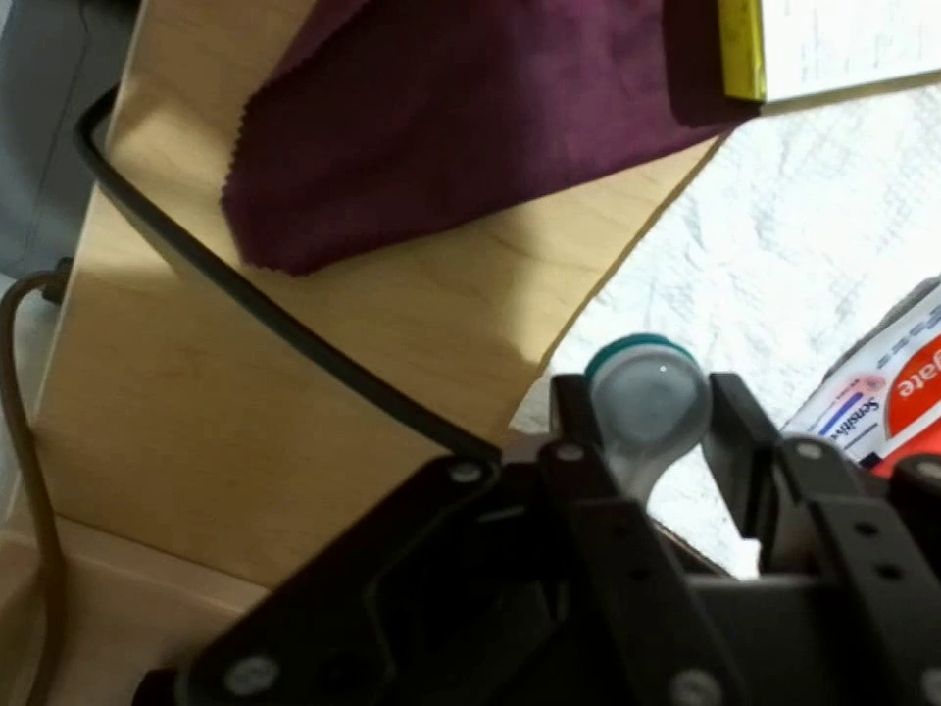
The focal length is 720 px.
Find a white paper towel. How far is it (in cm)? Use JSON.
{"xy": [851, 192], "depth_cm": 23.7}
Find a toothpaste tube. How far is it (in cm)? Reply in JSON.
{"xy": [898, 383], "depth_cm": 25.5}
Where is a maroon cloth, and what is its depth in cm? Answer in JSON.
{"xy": [441, 109], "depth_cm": 22.3}
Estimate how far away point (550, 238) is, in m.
0.241
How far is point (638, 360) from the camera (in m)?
0.171
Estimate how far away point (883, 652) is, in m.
0.074
